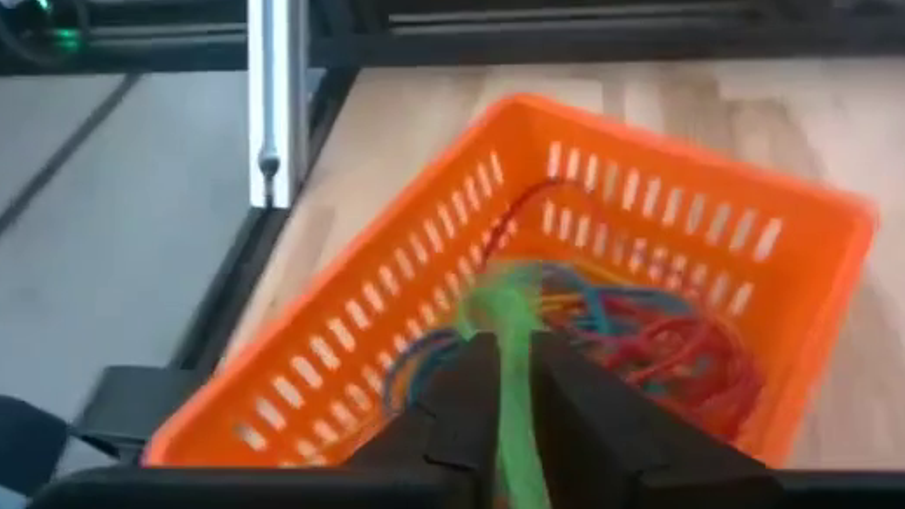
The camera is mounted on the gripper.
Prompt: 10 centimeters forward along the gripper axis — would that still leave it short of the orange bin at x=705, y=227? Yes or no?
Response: no

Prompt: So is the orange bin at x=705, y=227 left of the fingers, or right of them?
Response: right

